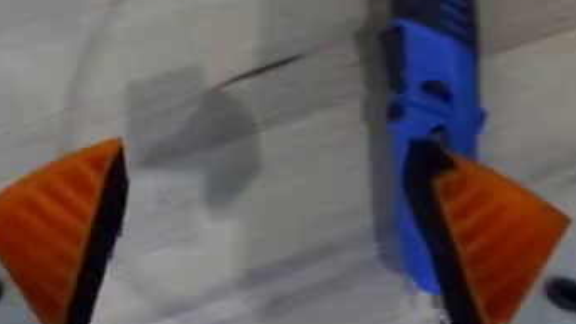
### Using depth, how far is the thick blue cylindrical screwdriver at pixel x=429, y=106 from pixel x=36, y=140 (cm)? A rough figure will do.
Close to 21 centimeters.

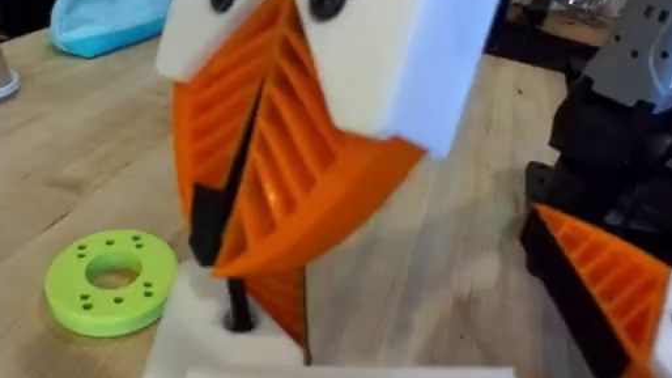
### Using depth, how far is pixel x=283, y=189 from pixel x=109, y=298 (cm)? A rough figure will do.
Close to 22 centimeters.

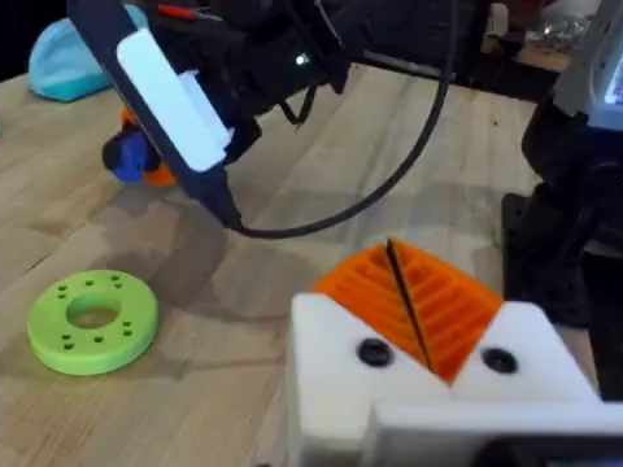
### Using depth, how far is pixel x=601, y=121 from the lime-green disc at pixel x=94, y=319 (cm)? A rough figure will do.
Close to 42 centimeters.

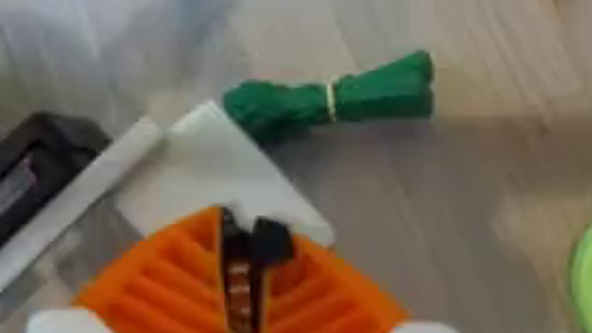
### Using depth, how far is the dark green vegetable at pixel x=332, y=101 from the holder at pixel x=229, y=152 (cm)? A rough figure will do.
Close to 15 centimeters.

